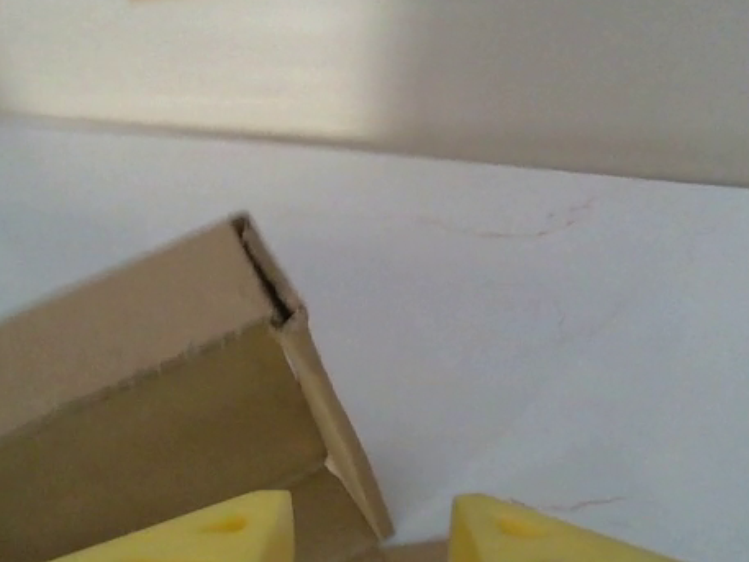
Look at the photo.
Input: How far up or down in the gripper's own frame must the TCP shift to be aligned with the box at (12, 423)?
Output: 3.8 cm down
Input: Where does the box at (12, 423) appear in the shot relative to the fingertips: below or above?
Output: above
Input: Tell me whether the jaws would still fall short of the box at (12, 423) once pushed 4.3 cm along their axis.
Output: yes
